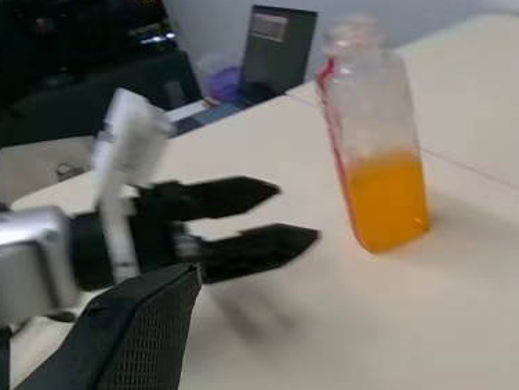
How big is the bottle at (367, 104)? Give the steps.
True size ≈ 15.7 cm
Edge pixels: (347, 18), (401, 243)
Apparent size = √((401 − 347)² + (243 − 18)²) = 231 px
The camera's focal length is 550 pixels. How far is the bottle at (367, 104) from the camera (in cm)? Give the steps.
Distance from the camera = focal length × true size / apparent size = 550 × 15.7 / 231 = 37.4 cm
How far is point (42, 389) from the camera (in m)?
0.061
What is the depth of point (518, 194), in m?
0.415
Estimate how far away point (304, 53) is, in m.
0.968
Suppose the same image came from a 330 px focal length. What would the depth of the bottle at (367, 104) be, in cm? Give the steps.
Distance from the camera = focal length × true size / apparent size = 330 × 15.7 / 231 = 22.4 cm
